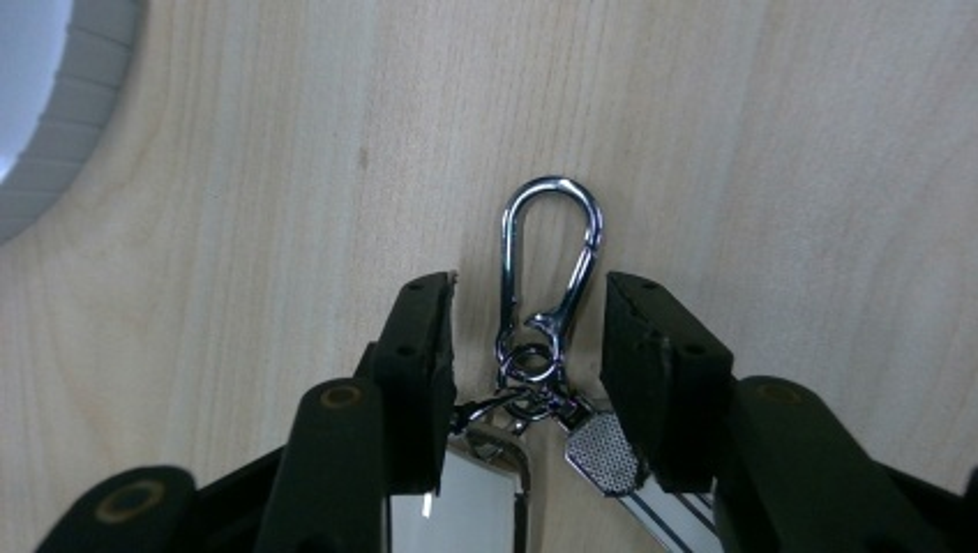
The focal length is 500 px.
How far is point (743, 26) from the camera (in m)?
0.103
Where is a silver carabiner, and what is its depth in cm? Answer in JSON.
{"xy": [552, 323], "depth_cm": 10.4}
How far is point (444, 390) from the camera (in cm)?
8.3
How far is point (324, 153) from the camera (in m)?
0.118
